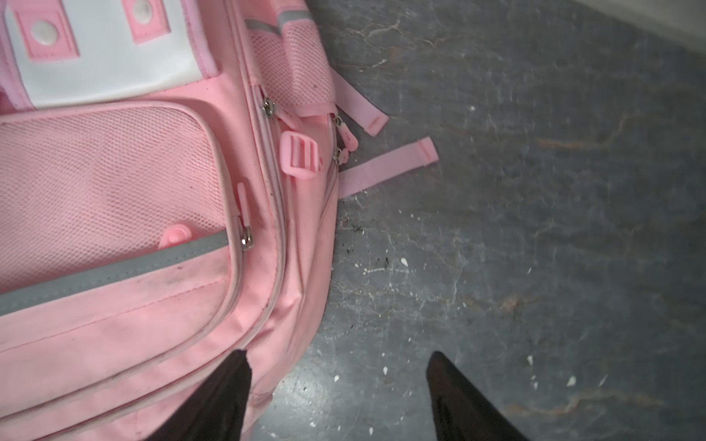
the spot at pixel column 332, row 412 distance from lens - 25.0 cm
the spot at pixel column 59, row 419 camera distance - 14.3 cm
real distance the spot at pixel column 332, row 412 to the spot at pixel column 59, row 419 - 20.3 cm
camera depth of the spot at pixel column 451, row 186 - 26.9 cm
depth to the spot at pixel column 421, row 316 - 25.8 cm
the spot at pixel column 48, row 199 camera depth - 14.9 cm
